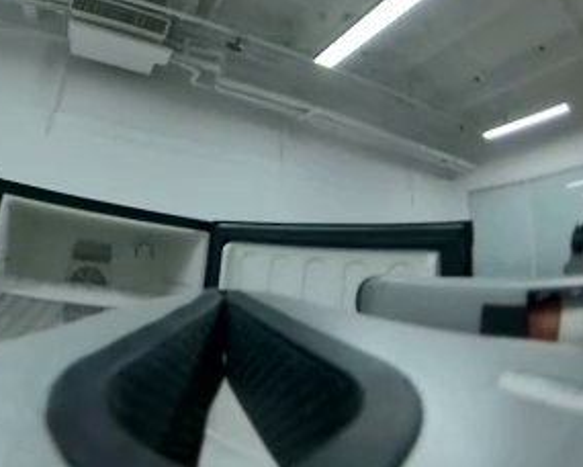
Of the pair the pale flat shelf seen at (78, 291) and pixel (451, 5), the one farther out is pixel (451, 5).
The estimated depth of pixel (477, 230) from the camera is 5.53 meters.
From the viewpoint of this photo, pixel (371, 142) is 4.39 meters away.
